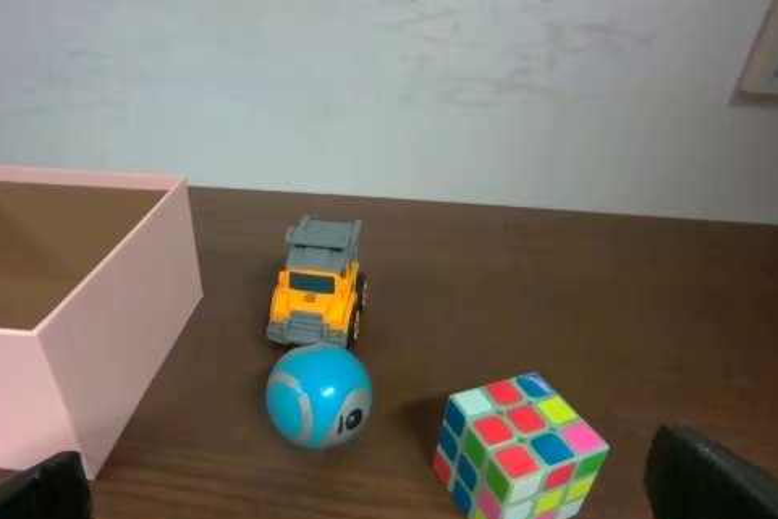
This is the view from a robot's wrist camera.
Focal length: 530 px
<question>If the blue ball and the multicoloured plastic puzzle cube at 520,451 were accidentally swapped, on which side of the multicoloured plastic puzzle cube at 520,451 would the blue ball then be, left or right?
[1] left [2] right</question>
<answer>2</answer>
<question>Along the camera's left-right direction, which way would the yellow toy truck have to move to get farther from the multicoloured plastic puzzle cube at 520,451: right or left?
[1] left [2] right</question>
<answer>1</answer>
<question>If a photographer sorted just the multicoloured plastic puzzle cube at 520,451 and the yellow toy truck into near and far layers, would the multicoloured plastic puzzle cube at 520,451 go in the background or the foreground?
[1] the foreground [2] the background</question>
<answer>1</answer>
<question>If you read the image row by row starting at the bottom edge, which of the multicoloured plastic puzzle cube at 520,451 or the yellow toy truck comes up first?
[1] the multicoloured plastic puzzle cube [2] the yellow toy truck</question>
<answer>1</answer>
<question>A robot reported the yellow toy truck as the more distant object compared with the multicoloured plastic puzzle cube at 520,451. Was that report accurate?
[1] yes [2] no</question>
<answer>1</answer>
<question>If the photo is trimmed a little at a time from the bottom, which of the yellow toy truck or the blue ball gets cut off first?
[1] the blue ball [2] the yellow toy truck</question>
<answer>1</answer>
